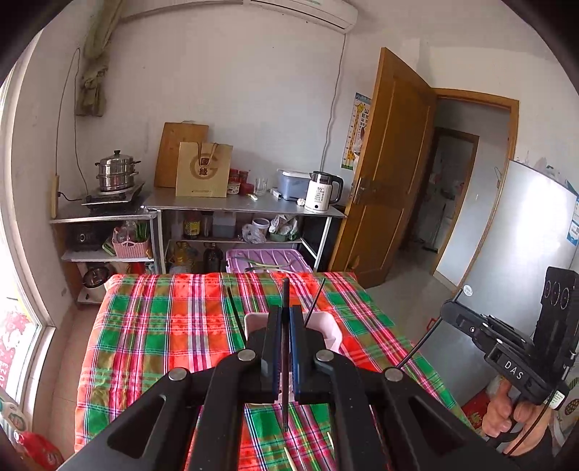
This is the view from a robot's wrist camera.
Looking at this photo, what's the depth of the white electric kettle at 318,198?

approx. 127.1 centimetres

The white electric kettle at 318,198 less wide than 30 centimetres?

yes

